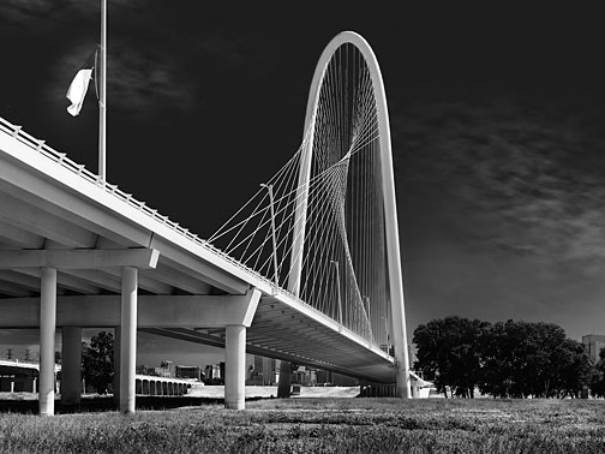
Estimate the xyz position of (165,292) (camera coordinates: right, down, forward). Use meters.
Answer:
(-9.35, 4.45, 70.73)

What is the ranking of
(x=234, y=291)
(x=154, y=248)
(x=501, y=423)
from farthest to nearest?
(x=234, y=291) → (x=154, y=248) → (x=501, y=423)

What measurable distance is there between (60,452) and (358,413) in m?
30.6

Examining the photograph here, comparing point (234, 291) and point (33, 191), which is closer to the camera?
point (33, 191)

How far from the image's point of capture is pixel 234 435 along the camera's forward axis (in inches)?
1059

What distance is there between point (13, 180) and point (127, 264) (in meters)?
14.5

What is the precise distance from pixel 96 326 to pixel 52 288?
18088 millimetres

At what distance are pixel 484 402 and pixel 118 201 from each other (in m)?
34.2

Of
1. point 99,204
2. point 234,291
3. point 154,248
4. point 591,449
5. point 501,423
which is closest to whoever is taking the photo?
point 591,449

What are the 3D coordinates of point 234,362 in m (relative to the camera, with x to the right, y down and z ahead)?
(-4.66, 9.29, 71.49)

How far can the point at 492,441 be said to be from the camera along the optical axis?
69.8 feet

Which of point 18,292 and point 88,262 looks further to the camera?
point 18,292

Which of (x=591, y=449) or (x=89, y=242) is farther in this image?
(x=89, y=242)

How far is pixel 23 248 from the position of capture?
176 feet

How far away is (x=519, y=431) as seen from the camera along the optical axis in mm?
28545

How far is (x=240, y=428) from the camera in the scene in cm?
3271

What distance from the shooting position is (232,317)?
69.5 meters

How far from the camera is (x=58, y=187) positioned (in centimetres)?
4329

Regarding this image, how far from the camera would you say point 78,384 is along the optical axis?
2998 inches

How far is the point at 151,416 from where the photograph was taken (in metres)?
43.0

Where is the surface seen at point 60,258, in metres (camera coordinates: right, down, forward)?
(-12.33, 1.62, 52.97)

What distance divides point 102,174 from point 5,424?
23325mm

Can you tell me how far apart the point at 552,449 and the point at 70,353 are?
199 feet
